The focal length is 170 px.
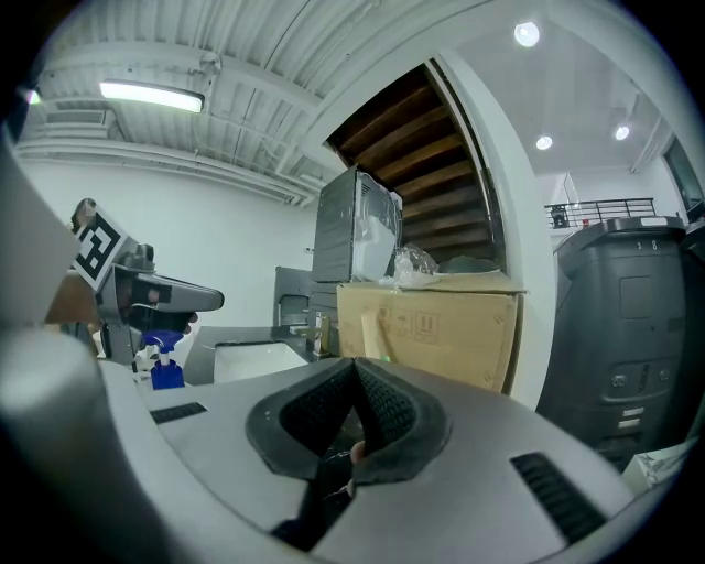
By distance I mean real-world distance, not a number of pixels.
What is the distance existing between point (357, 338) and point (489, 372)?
0.370m

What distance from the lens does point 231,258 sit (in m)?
1.978

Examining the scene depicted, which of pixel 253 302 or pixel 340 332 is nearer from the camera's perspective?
pixel 340 332

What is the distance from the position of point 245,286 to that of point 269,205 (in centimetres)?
131.0

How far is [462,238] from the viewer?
173.9cm

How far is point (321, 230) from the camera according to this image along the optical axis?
1.278 meters

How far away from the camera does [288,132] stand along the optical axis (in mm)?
1536

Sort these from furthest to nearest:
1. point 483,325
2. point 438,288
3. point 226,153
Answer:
point 226,153 → point 438,288 → point 483,325

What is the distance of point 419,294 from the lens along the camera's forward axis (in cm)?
34.9

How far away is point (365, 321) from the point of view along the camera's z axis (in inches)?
16.37

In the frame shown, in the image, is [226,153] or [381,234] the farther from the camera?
[226,153]

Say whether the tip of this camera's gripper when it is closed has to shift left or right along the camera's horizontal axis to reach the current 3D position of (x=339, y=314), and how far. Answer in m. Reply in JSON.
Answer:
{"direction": "left", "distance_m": 0.046}

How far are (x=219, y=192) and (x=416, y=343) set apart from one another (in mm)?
2874

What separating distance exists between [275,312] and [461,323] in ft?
7.983

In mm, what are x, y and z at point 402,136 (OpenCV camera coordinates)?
(446, -1299, 1249)

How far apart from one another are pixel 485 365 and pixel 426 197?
188.0cm

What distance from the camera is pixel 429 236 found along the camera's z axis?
2014 millimetres

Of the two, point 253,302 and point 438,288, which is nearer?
point 438,288

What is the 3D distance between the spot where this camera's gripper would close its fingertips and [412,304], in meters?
0.290

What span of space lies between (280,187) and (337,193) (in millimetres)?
1513

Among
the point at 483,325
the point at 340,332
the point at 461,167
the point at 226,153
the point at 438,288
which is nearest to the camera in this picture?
the point at 483,325

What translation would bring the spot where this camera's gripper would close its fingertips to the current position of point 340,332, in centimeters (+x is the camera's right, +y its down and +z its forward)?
(-4.3, 15.3, 48.6)

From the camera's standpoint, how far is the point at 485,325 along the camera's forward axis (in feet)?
0.829

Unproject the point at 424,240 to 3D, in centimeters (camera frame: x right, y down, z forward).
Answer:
(93.3, -47.1, 210.0)

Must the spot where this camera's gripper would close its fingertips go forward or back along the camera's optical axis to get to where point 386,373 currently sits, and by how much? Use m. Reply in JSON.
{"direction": "back", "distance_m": 0.018}

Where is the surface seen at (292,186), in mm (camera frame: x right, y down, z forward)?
(-901, -1300, 2179)

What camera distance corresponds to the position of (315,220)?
290.7 centimetres
